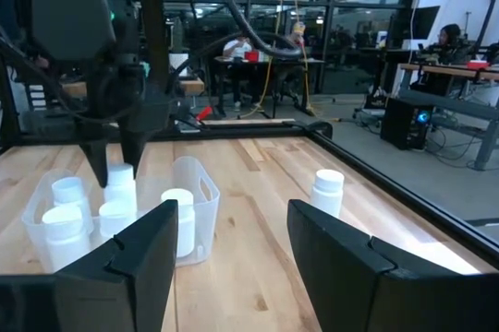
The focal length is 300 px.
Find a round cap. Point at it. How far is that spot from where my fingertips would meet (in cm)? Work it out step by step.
Where the fingertips would meet: pixel (239, 217), depth ≈ 10.9 cm
Round cap: pixel (328, 176), depth ≈ 39.8 cm
Ahead = object depth − fingertip depth = 39.8 − 10.9 = 28.9 cm
Right of the fingertips ≈ 14.7 cm
Down from the fingertips ≈ -0.5 cm
Distance = √(ahead² + right² + down²) = √(28.9² + 14.7² + (-0.5)²) = 32.4 cm
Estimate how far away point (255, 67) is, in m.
4.339
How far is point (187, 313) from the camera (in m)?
0.282
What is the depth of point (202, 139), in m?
0.770
